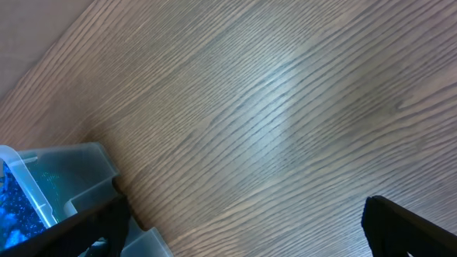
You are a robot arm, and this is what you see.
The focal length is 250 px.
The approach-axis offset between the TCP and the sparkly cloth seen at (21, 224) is 15cm.
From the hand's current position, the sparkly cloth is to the left.
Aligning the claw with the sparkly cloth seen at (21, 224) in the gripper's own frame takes 27cm left and 18cm down.
